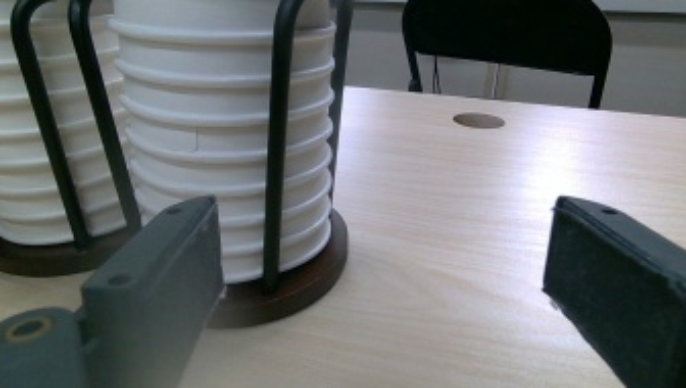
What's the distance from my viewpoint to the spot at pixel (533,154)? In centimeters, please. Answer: 35.6 centimeters.
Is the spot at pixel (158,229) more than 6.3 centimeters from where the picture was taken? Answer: Yes.
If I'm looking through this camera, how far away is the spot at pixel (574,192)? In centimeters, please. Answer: 29.5 centimeters.
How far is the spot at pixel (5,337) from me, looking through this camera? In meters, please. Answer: 0.062 meters.
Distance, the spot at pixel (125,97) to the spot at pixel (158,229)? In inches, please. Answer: 4.2 inches.
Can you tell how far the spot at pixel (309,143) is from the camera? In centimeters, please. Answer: 17.8 centimeters.
